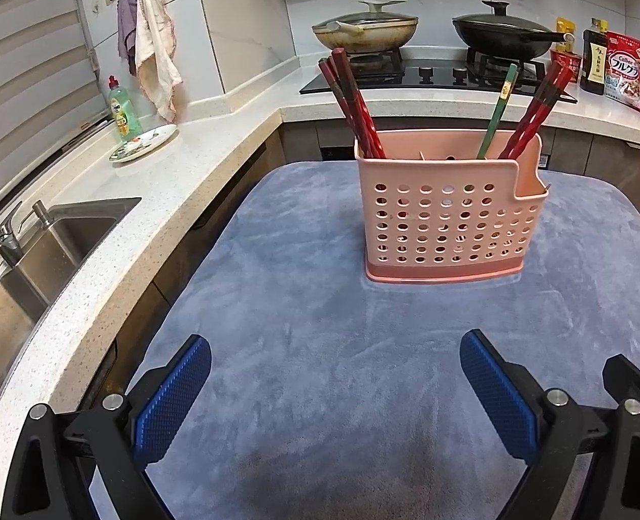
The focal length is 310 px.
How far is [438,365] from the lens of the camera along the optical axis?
25.3 centimetres

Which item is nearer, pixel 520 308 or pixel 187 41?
pixel 520 308

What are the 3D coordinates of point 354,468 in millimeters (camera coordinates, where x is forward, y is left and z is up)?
(203, -25, -162)

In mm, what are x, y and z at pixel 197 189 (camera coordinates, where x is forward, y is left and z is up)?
(448, 190, 107)

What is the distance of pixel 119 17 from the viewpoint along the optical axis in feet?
1.657

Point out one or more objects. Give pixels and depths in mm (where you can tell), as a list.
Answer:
- sink (22, 263)
- cloth-covered desk (332, 360): 275 mm
- stove (439, 76): 710 mm
- utensil holder (451, 217): 259 mm

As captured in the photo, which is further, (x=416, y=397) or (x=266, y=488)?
(x=416, y=397)

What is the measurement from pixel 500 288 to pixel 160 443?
12.99 inches

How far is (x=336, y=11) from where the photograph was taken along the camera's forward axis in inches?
35.93

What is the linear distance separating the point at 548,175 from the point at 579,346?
342mm

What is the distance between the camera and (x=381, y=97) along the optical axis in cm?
63.0

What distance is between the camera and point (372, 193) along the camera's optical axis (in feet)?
0.850

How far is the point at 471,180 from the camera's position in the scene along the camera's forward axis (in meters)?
0.228

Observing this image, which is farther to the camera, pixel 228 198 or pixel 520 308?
pixel 228 198

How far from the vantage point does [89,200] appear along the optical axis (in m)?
0.531

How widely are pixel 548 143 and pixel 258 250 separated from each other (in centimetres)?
70.2

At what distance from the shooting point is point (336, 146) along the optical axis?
73.4 cm

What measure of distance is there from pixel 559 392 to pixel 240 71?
92.4cm
